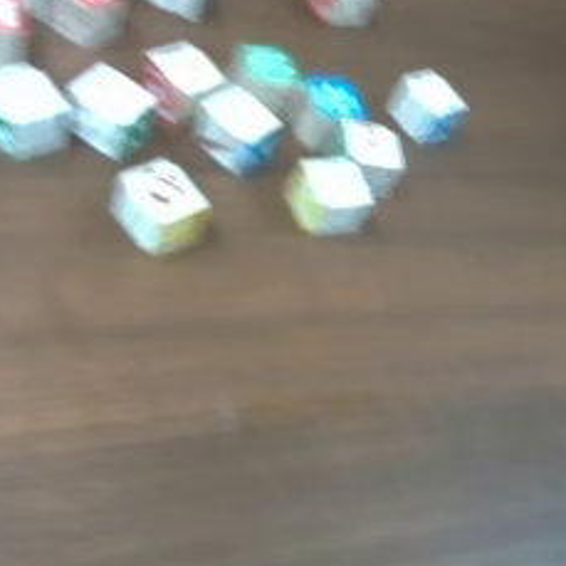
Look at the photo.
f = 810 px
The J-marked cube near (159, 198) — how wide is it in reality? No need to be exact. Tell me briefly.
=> Best guess: 5 cm.
